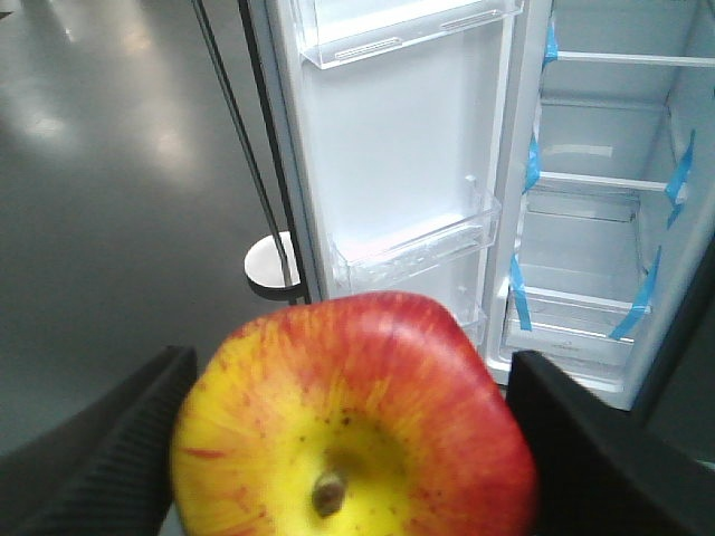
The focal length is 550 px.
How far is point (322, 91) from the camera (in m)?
0.701
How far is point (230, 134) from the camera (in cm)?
264.3
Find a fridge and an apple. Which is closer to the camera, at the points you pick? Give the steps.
Fridge: at (499, 159), depth ≈ 90.3 cm
Apple: at (346, 415), depth ≈ 9.4 cm
Compare the depths: 9.4 < 90.3
Answer: apple
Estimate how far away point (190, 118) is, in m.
2.807
